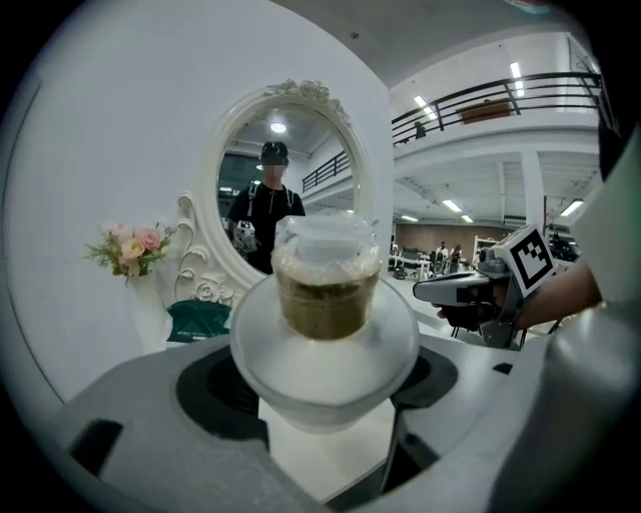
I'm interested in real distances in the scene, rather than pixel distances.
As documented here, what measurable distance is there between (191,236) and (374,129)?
0.771 meters

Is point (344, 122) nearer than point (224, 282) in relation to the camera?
No

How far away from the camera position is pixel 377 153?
545 mm

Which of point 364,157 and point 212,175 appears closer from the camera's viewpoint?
point 212,175

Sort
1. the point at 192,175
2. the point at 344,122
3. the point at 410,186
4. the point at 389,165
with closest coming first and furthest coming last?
1. the point at 192,175
2. the point at 344,122
3. the point at 389,165
4. the point at 410,186

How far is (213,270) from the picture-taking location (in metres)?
0.328

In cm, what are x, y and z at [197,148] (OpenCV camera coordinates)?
(-29.4, -25.9, 25.6)

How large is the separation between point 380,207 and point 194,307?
68.4 centimetres

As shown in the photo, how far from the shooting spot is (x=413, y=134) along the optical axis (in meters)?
2.352

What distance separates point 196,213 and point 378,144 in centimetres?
71.1

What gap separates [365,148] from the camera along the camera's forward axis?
0.473 m

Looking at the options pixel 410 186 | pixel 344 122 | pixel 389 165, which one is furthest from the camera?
pixel 410 186

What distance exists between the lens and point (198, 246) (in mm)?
301

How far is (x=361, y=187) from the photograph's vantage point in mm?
526

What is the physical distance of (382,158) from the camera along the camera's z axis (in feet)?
1.877

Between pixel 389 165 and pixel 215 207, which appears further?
pixel 389 165

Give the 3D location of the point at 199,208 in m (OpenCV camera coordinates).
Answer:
(-0.276, -0.109, 0.285)

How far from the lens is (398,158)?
2428 mm

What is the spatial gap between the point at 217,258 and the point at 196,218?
0.343 feet

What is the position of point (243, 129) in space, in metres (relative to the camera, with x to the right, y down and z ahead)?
(-0.216, -0.358, 0.325)

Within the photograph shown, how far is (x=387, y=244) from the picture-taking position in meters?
0.656

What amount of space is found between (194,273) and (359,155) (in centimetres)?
62.6

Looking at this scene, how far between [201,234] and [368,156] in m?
0.581
